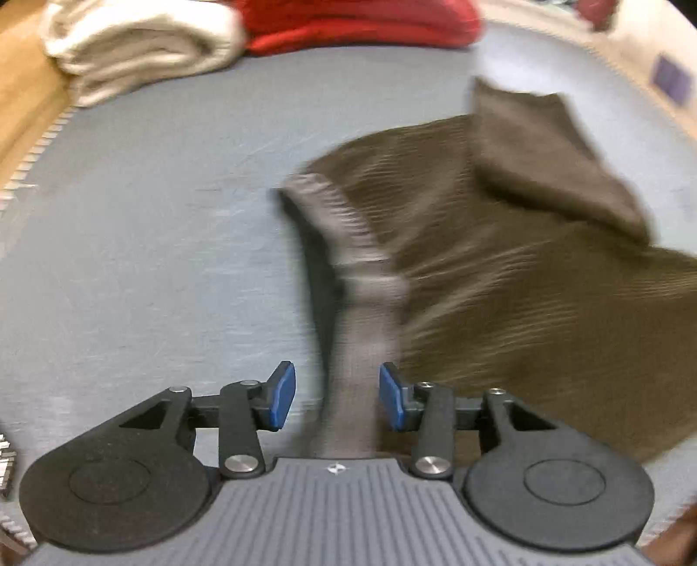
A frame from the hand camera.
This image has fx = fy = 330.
What's the depth of the surface at (394, 268) in this frame?
Answer:
Seen from the camera, the surface at (394, 268) lies at a depth of 28.2 cm.
Give the depth of the grey worktop located at (131, 261) relative to the camera.
Answer:
The camera sees the grey worktop located at (131, 261) at a depth of 30.9 cm.
Let me know the depth of the surface at (542, 280).
Answer:
Along the camera's viewing axis, the surface at (542, 280) is 26.1 cm out.
